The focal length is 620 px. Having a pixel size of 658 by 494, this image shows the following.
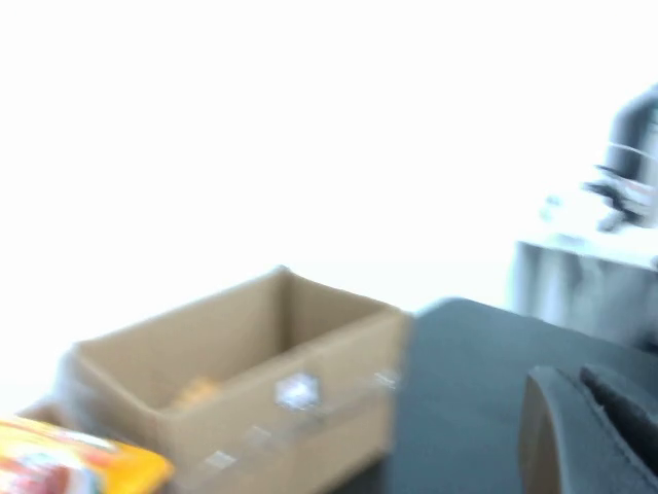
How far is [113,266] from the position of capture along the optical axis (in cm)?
63.4

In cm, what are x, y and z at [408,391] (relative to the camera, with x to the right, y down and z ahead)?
(11.4, 18.3, 83.9)

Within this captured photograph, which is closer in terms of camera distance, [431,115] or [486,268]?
[431,115]

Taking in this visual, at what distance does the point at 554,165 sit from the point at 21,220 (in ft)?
3.549

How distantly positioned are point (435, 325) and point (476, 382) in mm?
181

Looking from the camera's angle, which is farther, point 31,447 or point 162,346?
point 162,346

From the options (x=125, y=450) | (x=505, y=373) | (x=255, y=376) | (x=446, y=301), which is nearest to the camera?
(x=125, y=450)

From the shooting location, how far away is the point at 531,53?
3.754ft

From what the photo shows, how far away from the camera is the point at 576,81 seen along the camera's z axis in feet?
4.238

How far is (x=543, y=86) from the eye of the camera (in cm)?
120.5

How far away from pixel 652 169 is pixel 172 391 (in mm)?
1037

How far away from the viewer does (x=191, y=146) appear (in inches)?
26.39

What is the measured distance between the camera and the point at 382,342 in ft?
2.108

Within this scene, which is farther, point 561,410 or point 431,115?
point 431,115

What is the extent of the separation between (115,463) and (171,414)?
0.067 metres

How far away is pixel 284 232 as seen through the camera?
2.625 ft

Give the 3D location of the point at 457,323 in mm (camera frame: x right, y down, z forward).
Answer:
(220, 113, 1030)

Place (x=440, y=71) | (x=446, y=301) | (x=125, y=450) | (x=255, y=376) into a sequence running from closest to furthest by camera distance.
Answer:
(x=125, y=450)
(x=255, y=376)
(x=440, y=71)
(x=446, y=301)

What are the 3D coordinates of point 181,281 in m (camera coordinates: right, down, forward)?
(-0.161, 0.029, 0.700)

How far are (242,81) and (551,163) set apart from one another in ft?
2.709

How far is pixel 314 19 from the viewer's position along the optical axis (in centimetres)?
75.7

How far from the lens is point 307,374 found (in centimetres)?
57.9

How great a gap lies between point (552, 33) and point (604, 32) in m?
0.229
